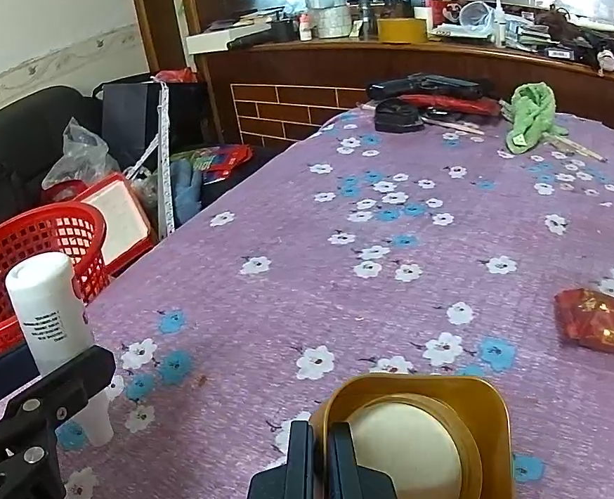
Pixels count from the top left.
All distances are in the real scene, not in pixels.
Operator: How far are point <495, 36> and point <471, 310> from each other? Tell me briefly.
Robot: Around 0.754 m.
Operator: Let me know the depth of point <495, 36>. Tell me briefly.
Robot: About 0.762 m.
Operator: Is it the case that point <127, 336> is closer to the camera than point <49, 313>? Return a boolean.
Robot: false
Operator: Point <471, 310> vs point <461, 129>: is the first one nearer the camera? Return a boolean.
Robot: true
